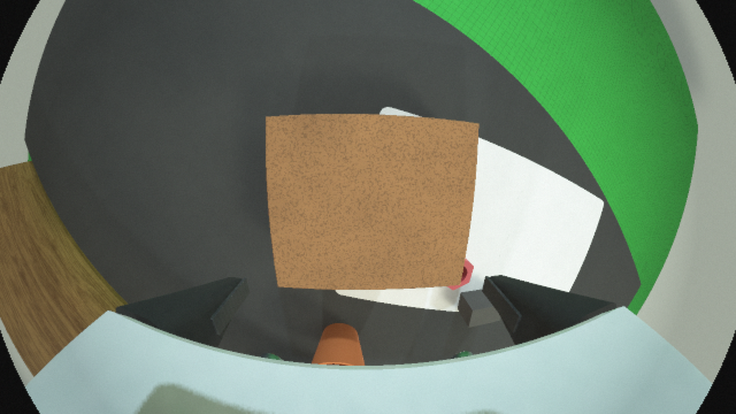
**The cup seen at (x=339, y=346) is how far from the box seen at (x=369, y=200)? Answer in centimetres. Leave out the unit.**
18.1

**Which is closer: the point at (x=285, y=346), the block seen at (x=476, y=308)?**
block seen at (x=476, y=308)

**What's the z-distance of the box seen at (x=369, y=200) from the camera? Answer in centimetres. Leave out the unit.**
17.9

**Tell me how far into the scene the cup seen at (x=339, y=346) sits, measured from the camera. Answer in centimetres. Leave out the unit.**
24.4

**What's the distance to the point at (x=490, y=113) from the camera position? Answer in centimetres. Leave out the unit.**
23.9

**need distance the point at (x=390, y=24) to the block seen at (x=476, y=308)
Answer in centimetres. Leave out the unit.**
34.3

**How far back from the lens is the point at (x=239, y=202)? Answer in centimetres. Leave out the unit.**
25.0

